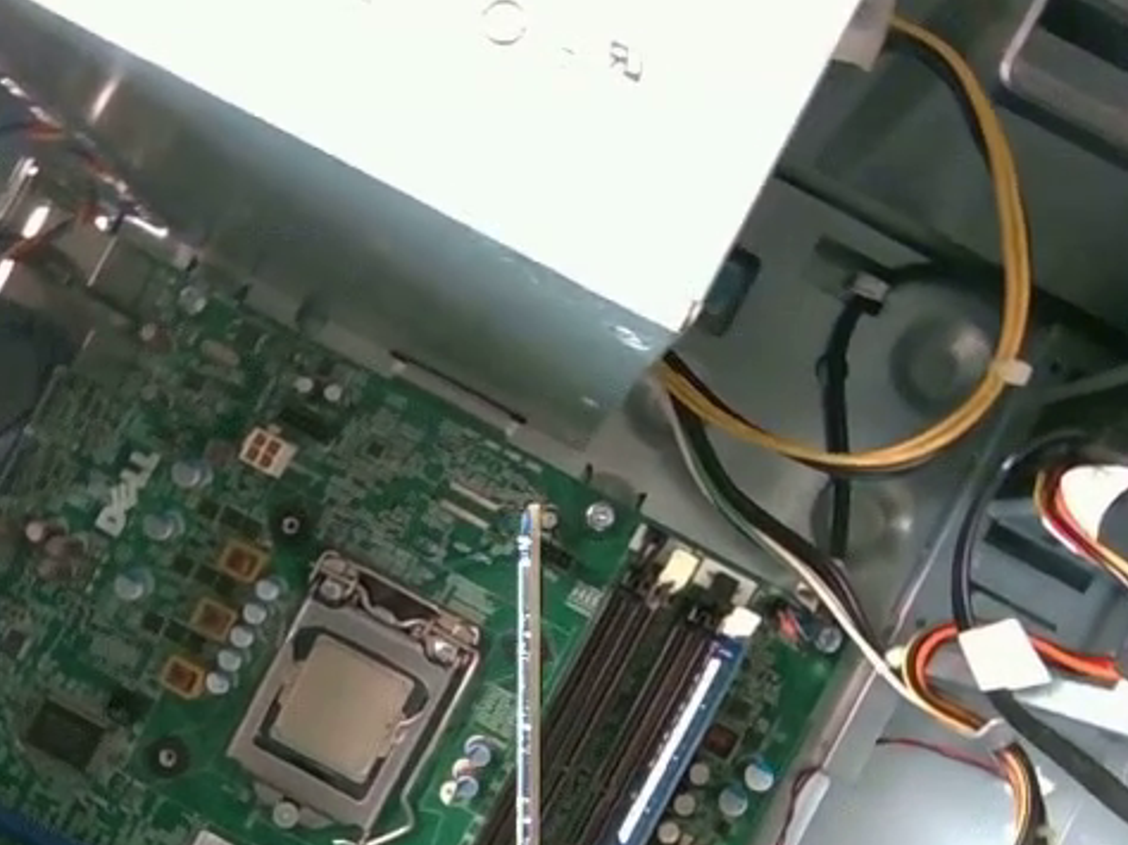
the processor socket @ <367, 677> how wide
I need it in mm. A rough figure will do. Answer in a sentence.
=> I'd estimate 48 millimeters.
Give the depth of the processor socket @ <367, 677> relative to the camera. I need it in mm. A rough figure will do. Tell me briefly.
=> Close to 263 millimeters.
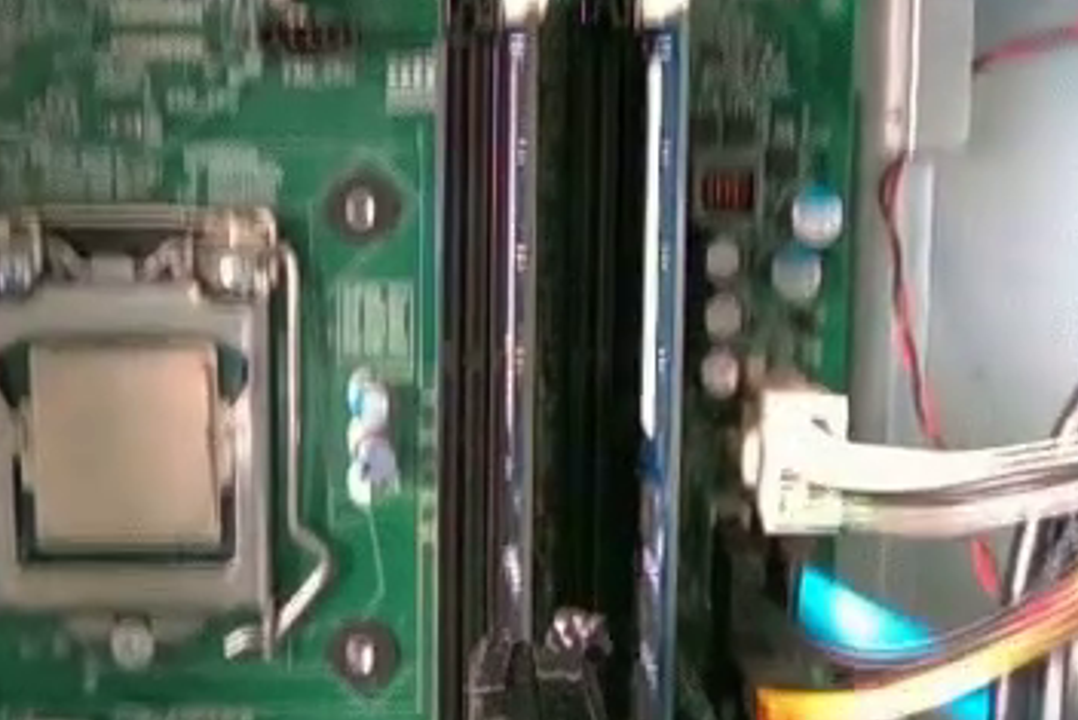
the silver square processor socket @ <127, 473> how wide
I need it in mm. A rough figure will do. Answer in a sentence.
=> I'd estimate 32 millimeters.
Give the depth of the silver square processor socket @ <127, 473> relative to the camera. I need it in mm. A rough figure will do. Tell me briefly.
=> Close to 196 millimeters.
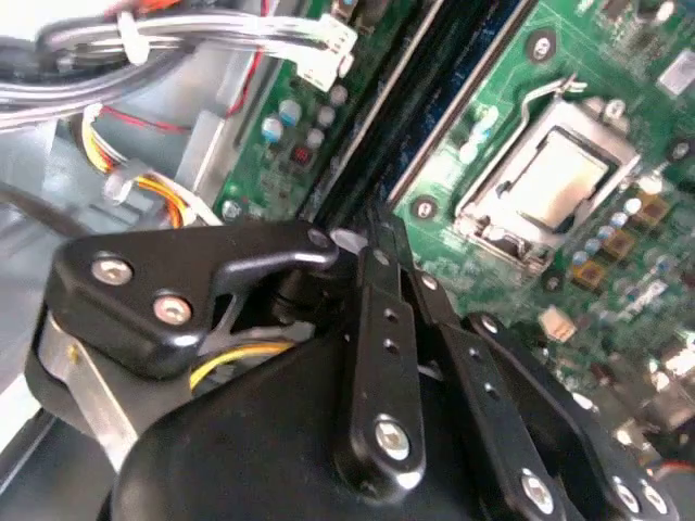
Give the depth of the processor socket @ <570, 160> relative to the camera. I need it in mm. A rough figure will do. Tell me briefly.
=> Close to 172 millimeters.
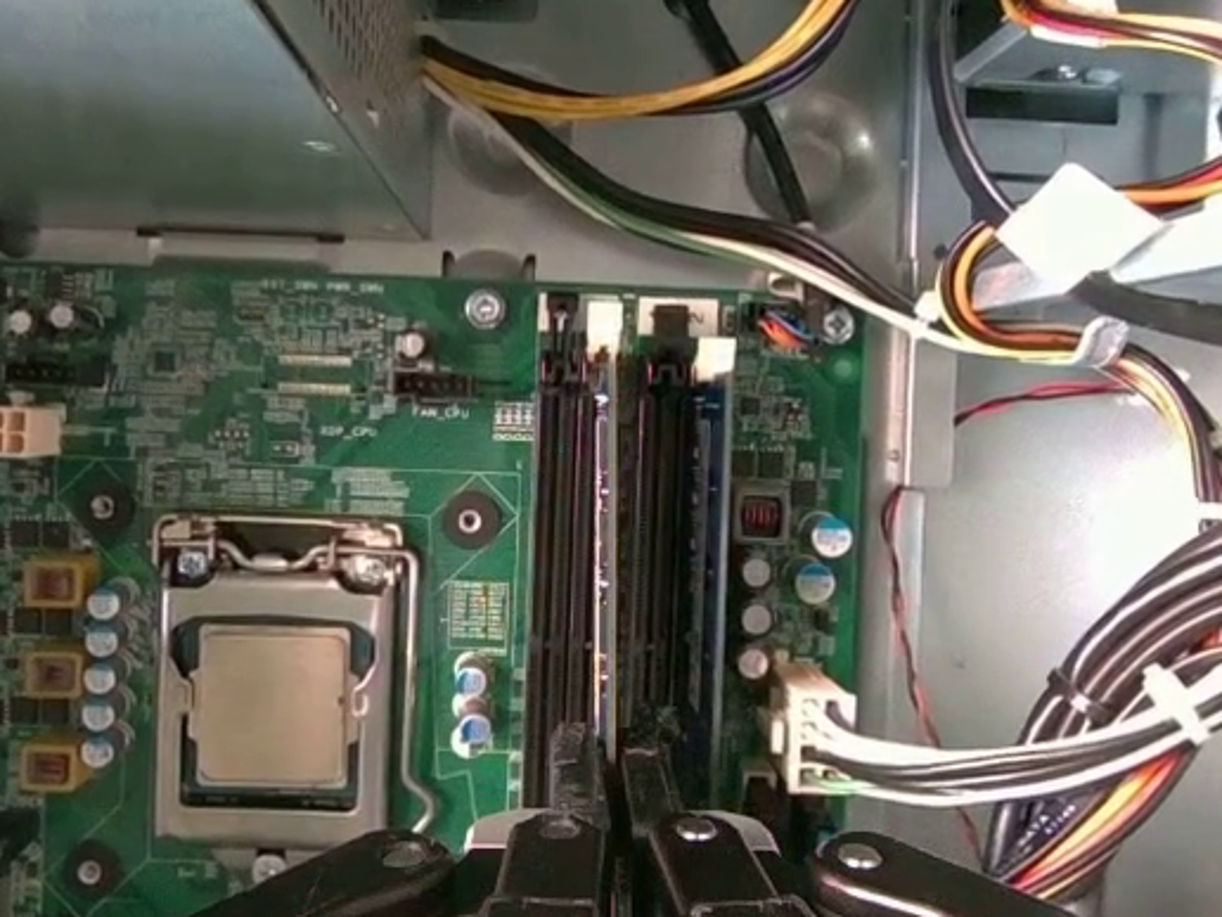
Give the depth of the silver square processor socket @ <273, 721> relative to the camera. I need it in mm. A rough figure will do. Tell me briefly.
=> Close to 187 millimeters.
